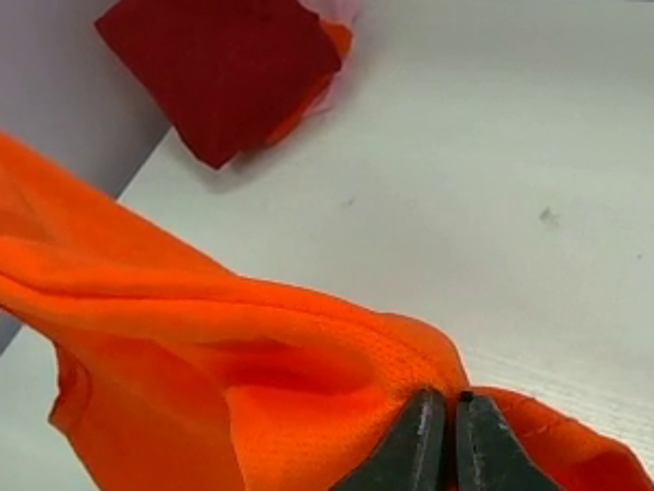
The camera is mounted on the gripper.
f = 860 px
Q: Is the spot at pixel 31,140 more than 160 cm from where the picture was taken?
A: No
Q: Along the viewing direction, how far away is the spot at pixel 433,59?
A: 85.9 cm
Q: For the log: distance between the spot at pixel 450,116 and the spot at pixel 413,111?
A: 4.1 cm
